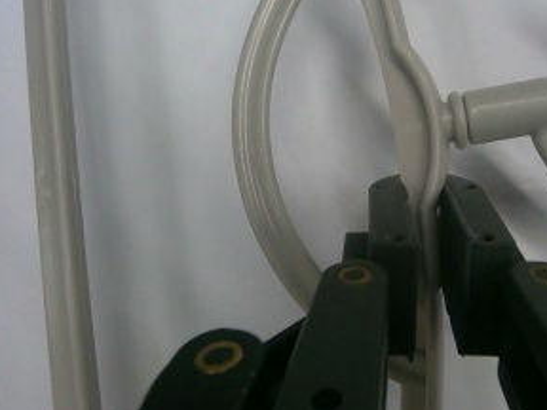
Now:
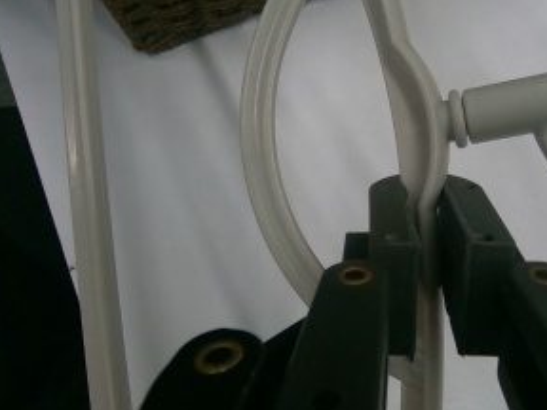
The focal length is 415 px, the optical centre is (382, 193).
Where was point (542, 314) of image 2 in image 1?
on the gripper
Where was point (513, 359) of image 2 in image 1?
on the gripper
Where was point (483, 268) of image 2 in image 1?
on the gripper
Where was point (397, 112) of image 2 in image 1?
moved
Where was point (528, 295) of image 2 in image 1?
on the gripper
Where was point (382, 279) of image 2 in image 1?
on the gripper
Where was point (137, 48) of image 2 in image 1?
out of view
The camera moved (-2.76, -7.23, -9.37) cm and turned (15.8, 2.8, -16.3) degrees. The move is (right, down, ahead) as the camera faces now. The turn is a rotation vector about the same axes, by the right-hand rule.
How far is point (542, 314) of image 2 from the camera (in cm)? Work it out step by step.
Same point in image 1: it moves with the camera, so can't triangulate
Estimated depth ≈ 6.0 cm
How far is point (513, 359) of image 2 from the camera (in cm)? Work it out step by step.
Same point in image 1: it moves with the camera, so can't triangulate
Estimated depth ≈ 7.0 cm
